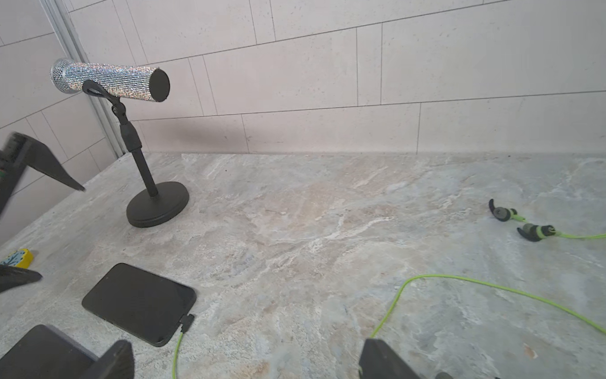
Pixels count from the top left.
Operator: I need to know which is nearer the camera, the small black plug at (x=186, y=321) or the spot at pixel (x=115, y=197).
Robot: the small black plug at (x=186, y=321)
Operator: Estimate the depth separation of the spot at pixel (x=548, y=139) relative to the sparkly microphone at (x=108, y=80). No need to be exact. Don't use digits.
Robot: fourteen centimetres
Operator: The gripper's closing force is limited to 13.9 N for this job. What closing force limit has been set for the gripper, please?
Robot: The gripper's closing force limit is 13.9 N.
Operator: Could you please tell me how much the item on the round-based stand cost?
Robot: I'm sorry, but the photo doesn't show what it cost, so I can't tell.
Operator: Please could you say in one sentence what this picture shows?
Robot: It shows a stone-patterned surface against a tiled wall, holding a sparkly microphone-like object on a stand, a flat black device and some bright green cords, with parts of a gripper at the edges.
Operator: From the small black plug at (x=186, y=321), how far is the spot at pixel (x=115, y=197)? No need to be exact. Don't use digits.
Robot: thirty-six centimetres
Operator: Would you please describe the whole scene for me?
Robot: A marbled, grey-beige surface stretches back to a wall of pale tiles. On the left, a glittery silver cylinder sits on a black stand, with a flat black device attached to a green cable in front of it. On the right, two black earbud-like pieces lie on the surface with a green cord, and dark gripper parts show at the edges of the view.
